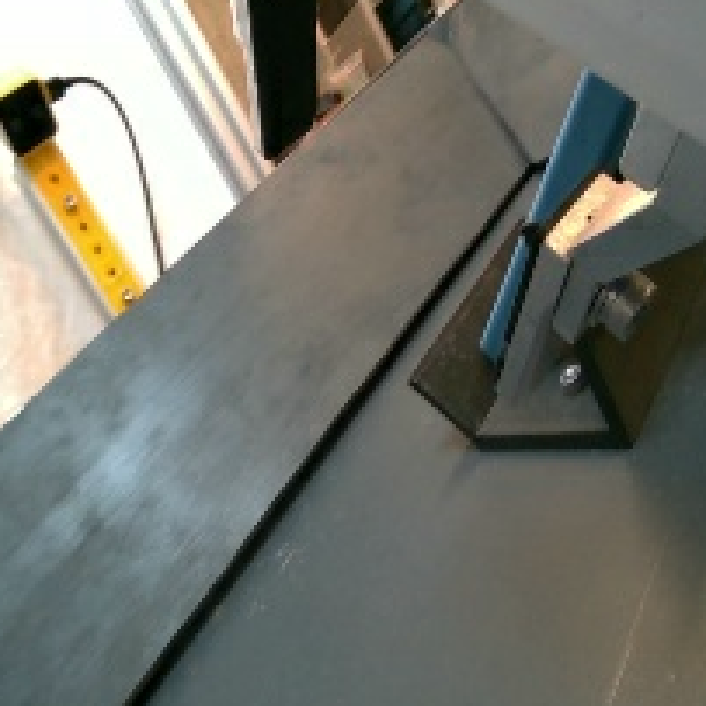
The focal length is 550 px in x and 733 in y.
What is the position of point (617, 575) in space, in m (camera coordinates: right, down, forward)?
(0.083, 0.052, 0.169)

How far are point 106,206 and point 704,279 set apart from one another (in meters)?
0.52

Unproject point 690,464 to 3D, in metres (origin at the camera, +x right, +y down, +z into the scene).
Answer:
(0.112, 0.028, 0.179)

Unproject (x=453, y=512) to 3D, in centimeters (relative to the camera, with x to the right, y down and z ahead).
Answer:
(4.6, 5.4, 24.7)

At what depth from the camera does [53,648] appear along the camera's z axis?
0.33 m

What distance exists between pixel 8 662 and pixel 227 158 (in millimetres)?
410

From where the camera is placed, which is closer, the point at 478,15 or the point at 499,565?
the point at 499,565

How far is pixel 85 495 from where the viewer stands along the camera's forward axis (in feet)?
1.23

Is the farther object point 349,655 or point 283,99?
point 349,655

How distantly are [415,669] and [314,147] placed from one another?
439 mm

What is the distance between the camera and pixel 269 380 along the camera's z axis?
415mm

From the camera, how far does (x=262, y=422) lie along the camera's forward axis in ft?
1.30

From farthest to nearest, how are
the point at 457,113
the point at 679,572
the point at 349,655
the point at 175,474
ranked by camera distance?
1. the point at 457,113
2. the point at 175,474
3. the point at 349,655
4. the point at 679,572

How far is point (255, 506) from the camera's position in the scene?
36.4 centimetres

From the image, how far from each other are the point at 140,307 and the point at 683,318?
392mm

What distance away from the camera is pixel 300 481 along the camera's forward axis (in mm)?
385

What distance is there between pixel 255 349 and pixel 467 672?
11.25 inches

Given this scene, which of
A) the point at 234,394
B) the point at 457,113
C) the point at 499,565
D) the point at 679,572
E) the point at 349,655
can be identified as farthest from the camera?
the point at 457,113

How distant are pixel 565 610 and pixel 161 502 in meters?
0.28

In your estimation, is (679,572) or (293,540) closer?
(679,572)

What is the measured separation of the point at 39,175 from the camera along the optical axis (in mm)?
488

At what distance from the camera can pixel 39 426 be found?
40.3 cm

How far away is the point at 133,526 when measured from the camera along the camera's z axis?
361mm
